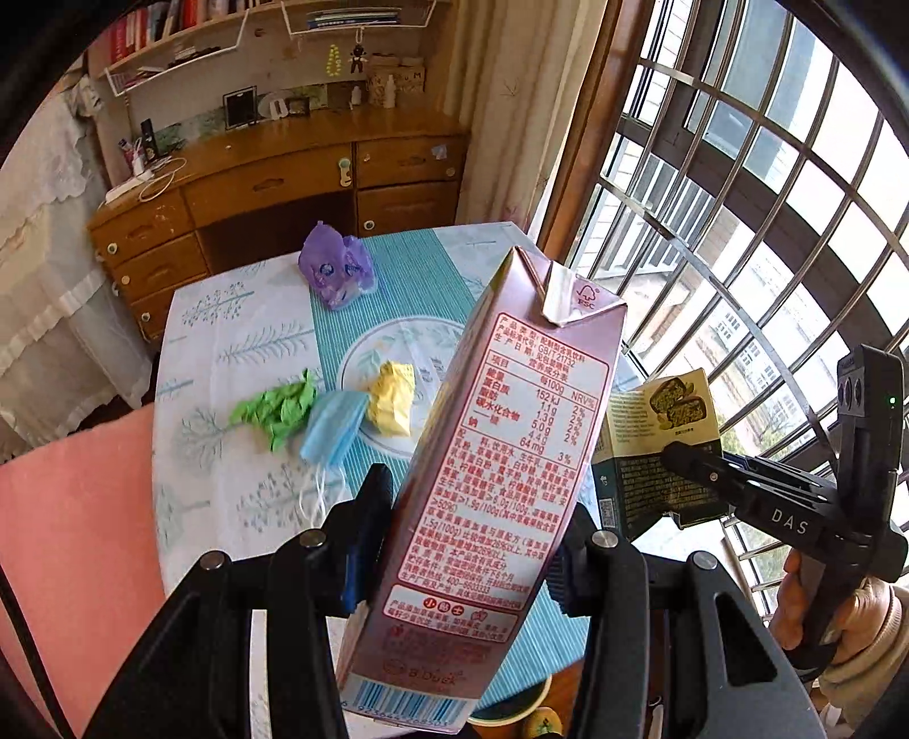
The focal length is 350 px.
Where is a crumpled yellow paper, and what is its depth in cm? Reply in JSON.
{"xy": [392, 403], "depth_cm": 34.4}
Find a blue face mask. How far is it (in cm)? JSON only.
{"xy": [336, 427], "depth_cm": 33.5}
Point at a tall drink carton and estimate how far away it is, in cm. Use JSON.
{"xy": [483, 455], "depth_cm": 7.4}
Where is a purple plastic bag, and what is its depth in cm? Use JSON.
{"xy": [337, 266], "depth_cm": 46.3}
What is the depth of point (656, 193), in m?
0.660
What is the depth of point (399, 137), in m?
0.787
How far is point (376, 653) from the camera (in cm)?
6.3
